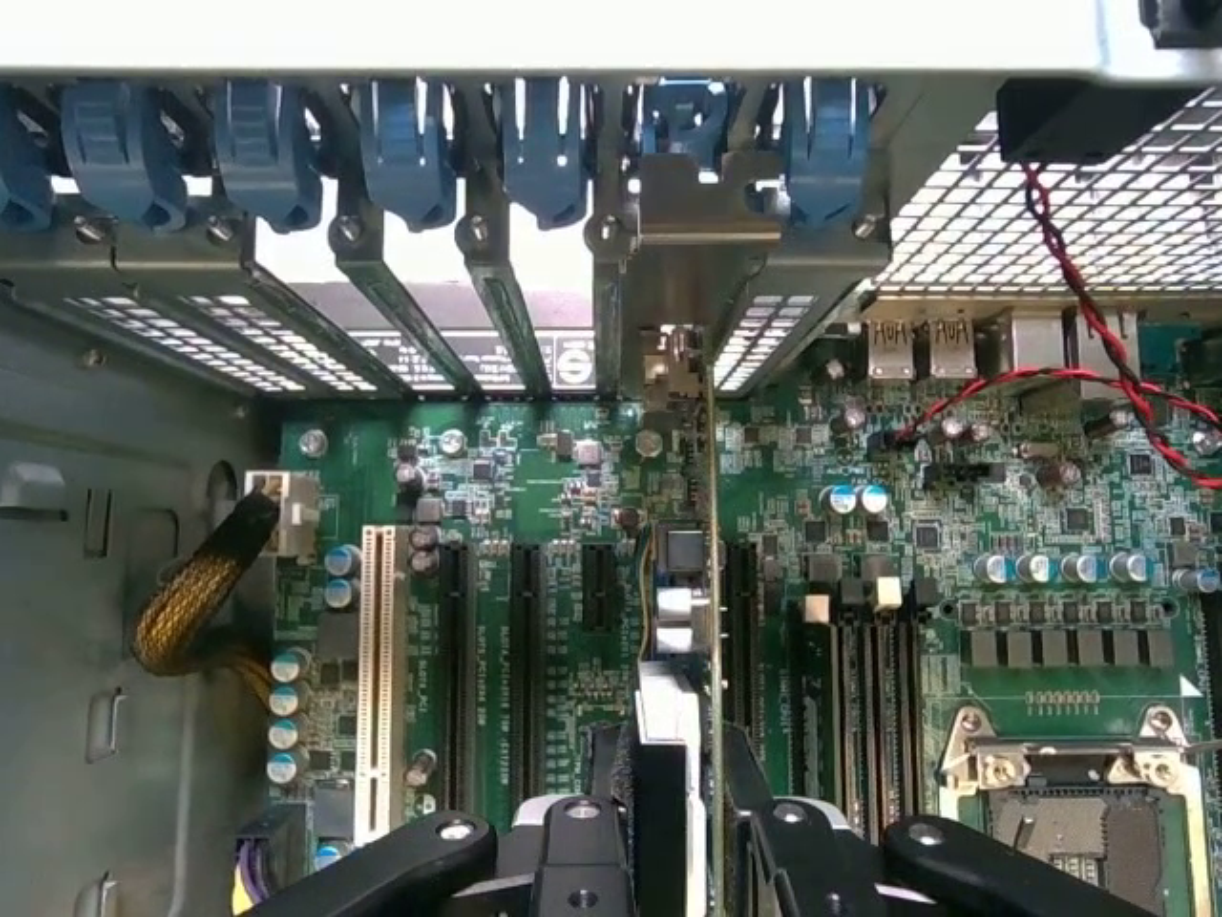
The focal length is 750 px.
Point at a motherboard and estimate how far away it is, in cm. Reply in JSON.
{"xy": [1070, 518], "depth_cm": 22.4}
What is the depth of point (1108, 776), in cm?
21.4
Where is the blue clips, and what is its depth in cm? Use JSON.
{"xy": [543, 142], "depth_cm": 10.4}
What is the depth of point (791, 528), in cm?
22.4
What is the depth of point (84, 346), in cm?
15.1
